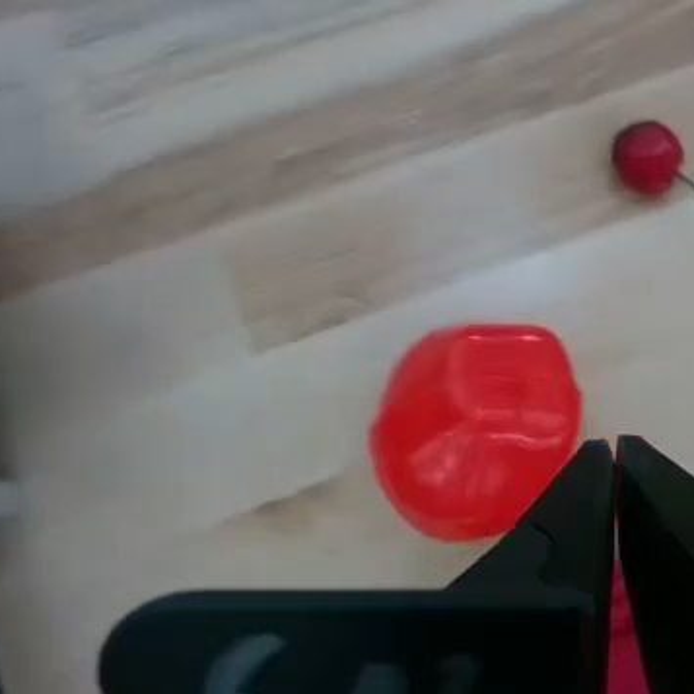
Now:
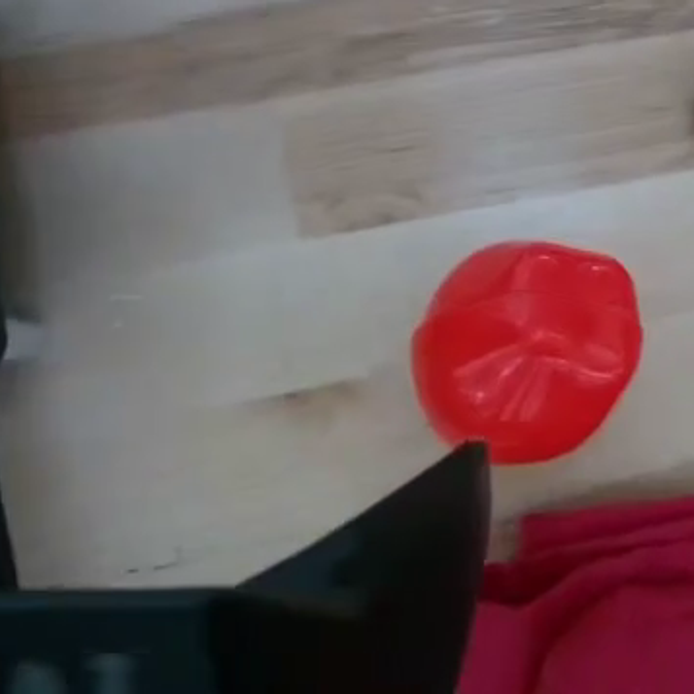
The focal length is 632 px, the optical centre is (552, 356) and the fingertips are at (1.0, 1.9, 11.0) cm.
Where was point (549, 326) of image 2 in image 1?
[487, 403]
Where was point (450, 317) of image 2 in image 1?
[397, 409]
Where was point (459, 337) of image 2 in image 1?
[408, 426]
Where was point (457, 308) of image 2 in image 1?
[403, 399]
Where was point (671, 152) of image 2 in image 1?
[592, 212]
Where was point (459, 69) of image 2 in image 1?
[382, 170]
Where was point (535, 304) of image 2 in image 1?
[470, 385]
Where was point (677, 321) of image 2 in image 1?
[625, 369]
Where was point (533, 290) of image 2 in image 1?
[467, 372]
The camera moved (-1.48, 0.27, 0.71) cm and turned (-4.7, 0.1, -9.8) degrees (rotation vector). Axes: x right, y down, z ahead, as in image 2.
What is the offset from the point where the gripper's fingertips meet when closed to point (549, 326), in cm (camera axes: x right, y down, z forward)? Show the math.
Same point in image 1: (487, 403)
Lens distortion: small
Corrected for the turn = (487, 403) rotated by (4.7, -0.1, 9.8) degrees = (483, 340)
Parallax in x = 483 - 549 = -66 px
Pixels from centre = 483 - 552 = -69 px
Depth = (focal length * move right - pixels from centre * move ahead) / parallax = (632 * (-1.48) - (-69) * 0.71) / (-66) = (-935.36 - (-48.99)) / (-66) = -886.37 / (-66) = 13.4 cm
Right of the camera = (x - centre x) * depth / focal length = (549 - 552) * 13.4 / 632 = -0.1 cm
Down from the camera = (y - centre y) * depth / focal length = (326 - 356) * 13.4 / 632 = -0.6 cm
Offset = (right, down, depth) - fingertips = (-0.1, -0.6, 13.4) - (1.0, 1.9, 11.0) = (-1.1, -2.5, 2.4) cm
If I closed now, would that point be between the fingertips? no
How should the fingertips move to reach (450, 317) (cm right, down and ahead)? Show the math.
Same point in image 1: (397, 409)
Lens distortion: small
Corrected for the turn = (397, 409) rotated by (4.7, -0.1, 9.8) degrees = (394, 330)
Parallax in x = 394 - 450 = -56 px
Pixels from centre = 394 - 552 = -158 px
Depth = (focal length * move right - pixels from centre * move ahead) / parallax = (632 * (-1.48) - (-158) * 0.71) / (-56) = (-935.36 - (-112.18)) / (-56) = -823.18 / (-56) = 14.7 cm
Right of the camera = (x - centre x) * depth / focal length = (450 - 552) * 14.7 / 632 = -2.4 cm
Down from the camera = (y - centre y) * depth / focal length = (317 - 356) * 14.7 / 632 = -0.9 cm
Offset = (right, down, depth) - fingertips = (-2.4, -0.9, 14.7) - (1.0, 1.9, 11.0) = (-3.4, -2.8, 3.7) cm
If I closed now, would that point be between the fingertips? no
